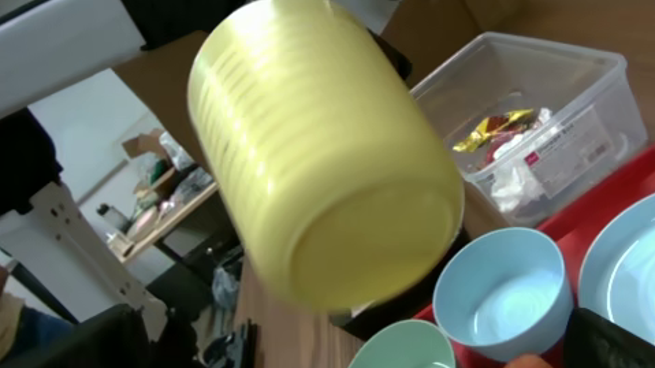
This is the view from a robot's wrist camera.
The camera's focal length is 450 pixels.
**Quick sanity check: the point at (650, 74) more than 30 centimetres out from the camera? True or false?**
True.

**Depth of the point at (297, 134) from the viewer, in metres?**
It's 0.11 metres away.

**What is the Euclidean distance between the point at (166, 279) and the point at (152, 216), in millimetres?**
About 468 millimetres apart.

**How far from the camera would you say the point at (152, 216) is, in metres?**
Depth: 2.28 metres.

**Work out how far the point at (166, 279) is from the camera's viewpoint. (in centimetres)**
Its depth is about 256 centimetres.

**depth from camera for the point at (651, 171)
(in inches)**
15 inches or so.

